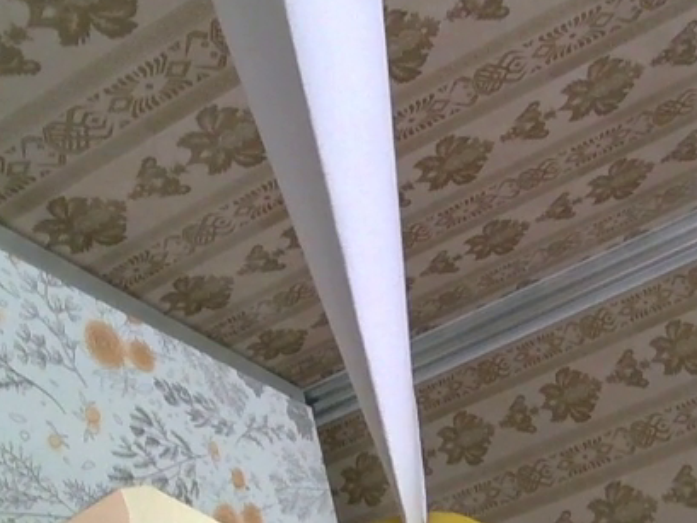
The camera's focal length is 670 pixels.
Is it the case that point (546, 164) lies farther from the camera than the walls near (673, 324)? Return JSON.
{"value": false}
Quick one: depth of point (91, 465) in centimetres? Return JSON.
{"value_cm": 45.1}
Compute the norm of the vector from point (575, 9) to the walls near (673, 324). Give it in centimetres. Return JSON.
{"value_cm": 40.9}
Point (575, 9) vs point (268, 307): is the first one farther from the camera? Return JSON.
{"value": false}
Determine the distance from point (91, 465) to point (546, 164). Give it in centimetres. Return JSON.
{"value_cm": 45.3}
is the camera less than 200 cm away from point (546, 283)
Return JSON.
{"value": true}
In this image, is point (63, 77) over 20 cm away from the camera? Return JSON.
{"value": true}
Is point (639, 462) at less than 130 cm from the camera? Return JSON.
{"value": true}
